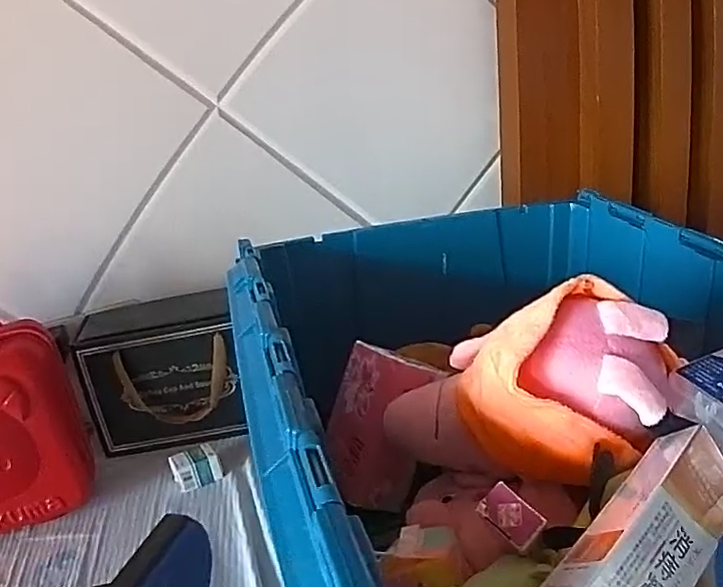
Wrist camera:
**Question:** how far is the tan carton @ [622, 580] from pixel [537, 27] in real life
Reply in plain English.
**Answer:** Straight-line distance, pixel [537, 27] to the tan carton @ [622, 580]: 83.6 cm.

**Question:** ok so the blue plastic crate @ [301, 520] and pixel [459, 424], which one is further away from the camera in this shot
Reply in plain English.
**Answer:** Comparing how far the blue plastic crate @ [301, 520] and pixel [459, 424] are from the camera, the farther is pixel [459, 424].

**Question:** closer one? the tan carton @ [622, 580] / the black box @ [156, 380]
Reply in plain English.
**Answer:** Between the tan carton @ [622, 580] and the black box @ [156, 380], the lens is nearest to the tan carton.

**Question:** Would you say pixel [143, 411] lies more than 50 cm from where the camera is? Return a boolean.
**Answer:** true

